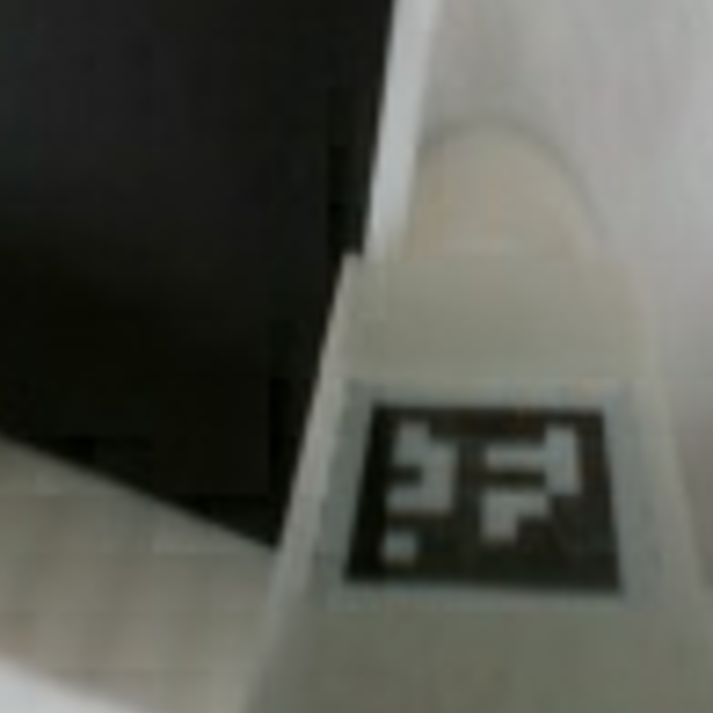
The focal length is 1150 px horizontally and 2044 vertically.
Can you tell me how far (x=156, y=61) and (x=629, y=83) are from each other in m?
0.06

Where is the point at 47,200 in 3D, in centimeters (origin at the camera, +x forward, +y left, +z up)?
(15.4, 4.1, 1.1)

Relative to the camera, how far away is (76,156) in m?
0.15

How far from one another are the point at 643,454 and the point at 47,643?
81 millimetres

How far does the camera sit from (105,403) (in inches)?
6.29

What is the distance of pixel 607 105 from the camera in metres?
0.14

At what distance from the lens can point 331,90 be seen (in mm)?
148

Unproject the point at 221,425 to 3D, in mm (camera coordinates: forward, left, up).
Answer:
(159, 19, -5)

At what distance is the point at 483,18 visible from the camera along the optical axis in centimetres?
14.2

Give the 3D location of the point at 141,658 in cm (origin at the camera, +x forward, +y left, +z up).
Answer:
(14.3, 2.7, -2.1)

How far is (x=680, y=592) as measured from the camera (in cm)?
7.6

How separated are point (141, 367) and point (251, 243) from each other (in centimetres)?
1.9

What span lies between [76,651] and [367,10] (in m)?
0.06

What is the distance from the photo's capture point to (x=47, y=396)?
160 mm

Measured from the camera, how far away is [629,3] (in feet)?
0.46

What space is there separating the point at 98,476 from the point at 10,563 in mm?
17

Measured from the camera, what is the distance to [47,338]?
0.519 feet
